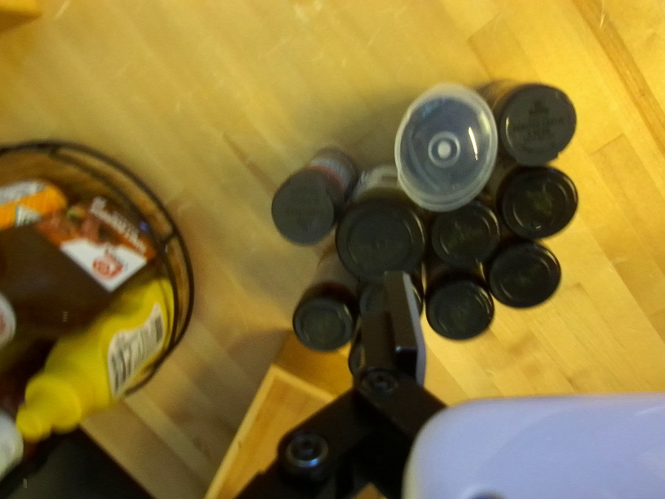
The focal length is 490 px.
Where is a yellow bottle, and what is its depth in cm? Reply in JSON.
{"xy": [96, 361], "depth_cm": 33.6}
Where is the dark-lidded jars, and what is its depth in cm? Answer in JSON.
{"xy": [380, 239], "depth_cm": 28.6}
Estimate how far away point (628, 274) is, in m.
0.400
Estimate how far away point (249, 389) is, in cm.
49.8
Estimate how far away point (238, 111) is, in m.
0.399
